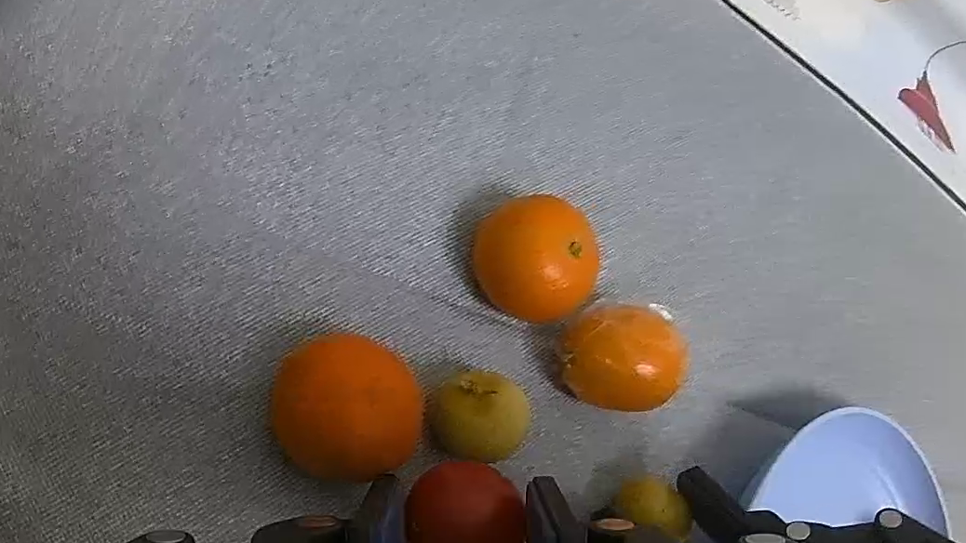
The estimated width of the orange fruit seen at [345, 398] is 3.9 cm.
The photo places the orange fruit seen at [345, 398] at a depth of 16.6 cm.
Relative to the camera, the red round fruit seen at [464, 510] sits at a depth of 14.5 cm.
